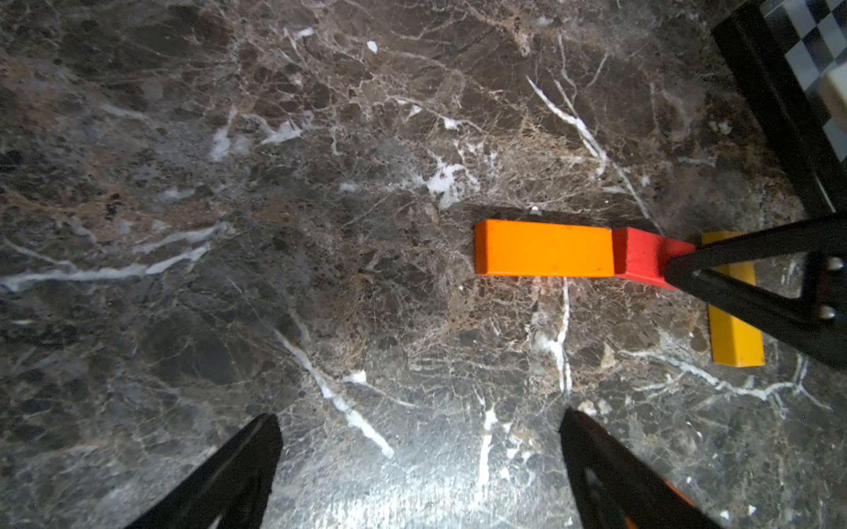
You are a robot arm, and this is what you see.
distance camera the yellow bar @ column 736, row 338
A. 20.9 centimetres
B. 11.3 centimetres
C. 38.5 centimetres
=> A
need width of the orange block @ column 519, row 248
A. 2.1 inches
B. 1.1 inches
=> B
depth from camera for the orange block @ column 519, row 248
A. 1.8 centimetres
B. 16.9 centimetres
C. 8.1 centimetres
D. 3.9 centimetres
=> B
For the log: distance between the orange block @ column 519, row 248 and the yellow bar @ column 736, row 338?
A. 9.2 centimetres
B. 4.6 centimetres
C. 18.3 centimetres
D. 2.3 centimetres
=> C
